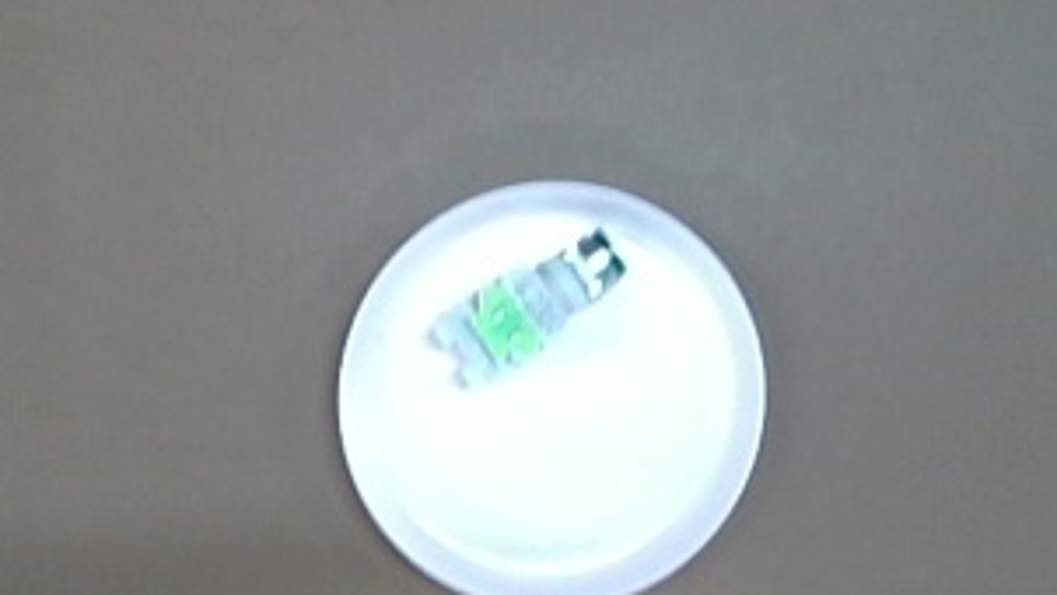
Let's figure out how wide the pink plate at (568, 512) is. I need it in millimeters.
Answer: I'd estimate 186 mm.
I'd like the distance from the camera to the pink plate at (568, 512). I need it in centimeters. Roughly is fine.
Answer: I'd estimate 60 cm.
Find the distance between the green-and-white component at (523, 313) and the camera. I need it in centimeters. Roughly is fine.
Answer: 57 cm from the camera.
